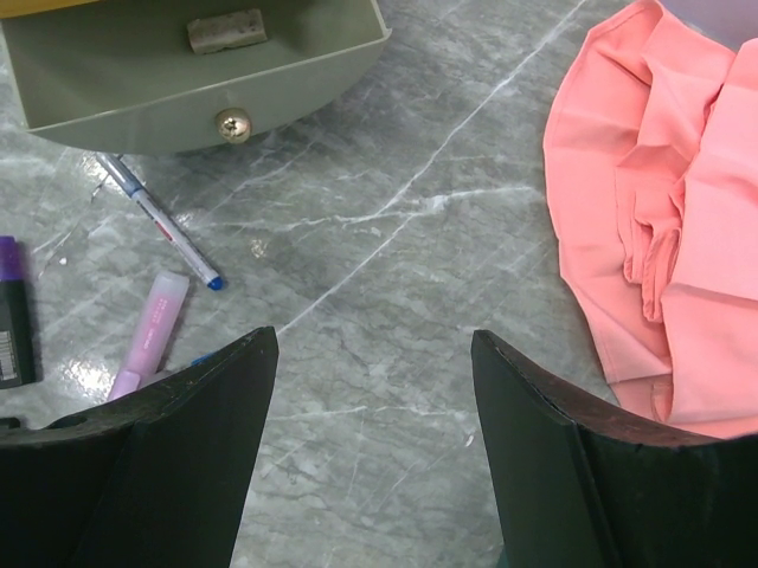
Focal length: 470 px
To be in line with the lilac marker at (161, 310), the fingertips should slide 16 cm to the left.
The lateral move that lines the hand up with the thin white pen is 20 cm to the left.
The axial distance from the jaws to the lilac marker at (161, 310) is 11 cm.
